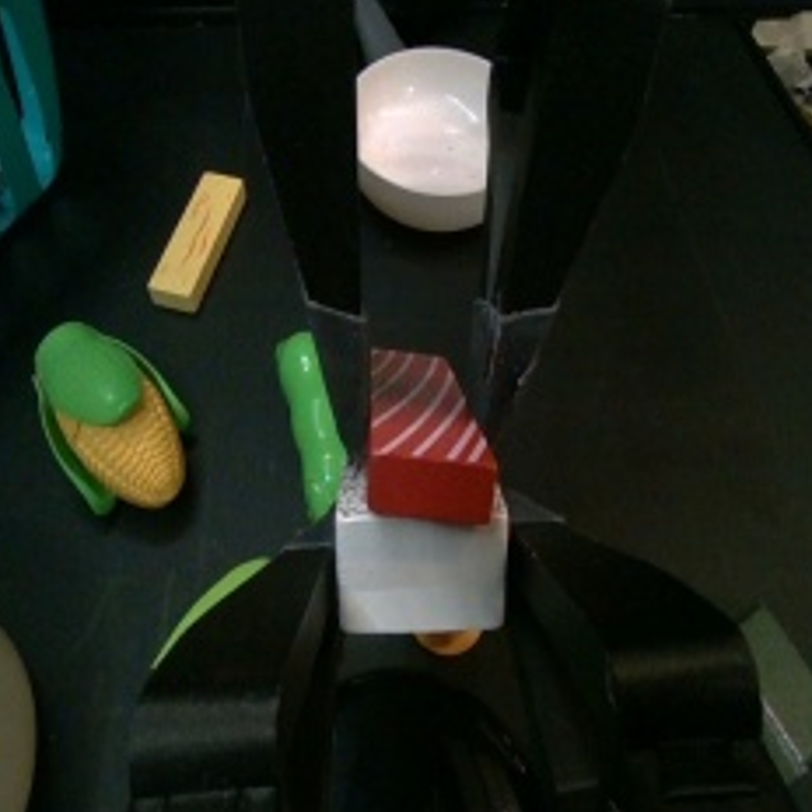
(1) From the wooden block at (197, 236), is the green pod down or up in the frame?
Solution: Down.
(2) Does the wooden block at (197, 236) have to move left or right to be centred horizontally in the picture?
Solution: Right.
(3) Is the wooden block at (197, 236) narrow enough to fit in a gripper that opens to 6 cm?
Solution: Yes.
